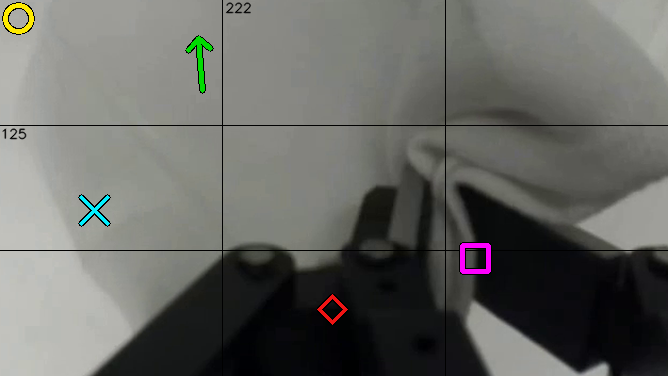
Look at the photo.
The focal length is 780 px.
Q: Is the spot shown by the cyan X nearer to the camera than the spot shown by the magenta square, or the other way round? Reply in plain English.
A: The spot shown by the magenta square, it seems.
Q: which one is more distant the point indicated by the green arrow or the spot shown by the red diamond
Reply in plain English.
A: The point indicated by the green arrow, I'd say.
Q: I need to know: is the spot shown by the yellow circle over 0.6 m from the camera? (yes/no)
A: No
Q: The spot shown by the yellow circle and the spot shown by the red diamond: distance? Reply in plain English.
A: Estimated: 0.188 m.
